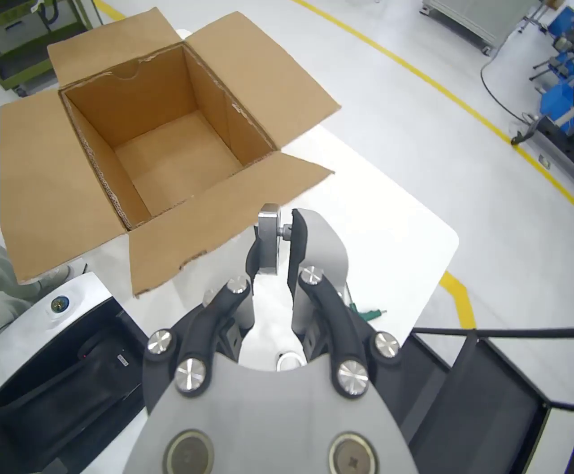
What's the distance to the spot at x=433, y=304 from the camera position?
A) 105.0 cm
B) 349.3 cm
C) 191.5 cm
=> A
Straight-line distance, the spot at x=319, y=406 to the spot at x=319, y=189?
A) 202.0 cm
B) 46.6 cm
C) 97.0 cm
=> B
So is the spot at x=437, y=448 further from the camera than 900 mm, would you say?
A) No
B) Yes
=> A
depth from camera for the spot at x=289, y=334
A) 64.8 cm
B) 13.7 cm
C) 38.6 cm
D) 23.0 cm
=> C
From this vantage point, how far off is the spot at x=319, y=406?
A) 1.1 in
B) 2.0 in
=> B
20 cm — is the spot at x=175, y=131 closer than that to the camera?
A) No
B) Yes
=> A
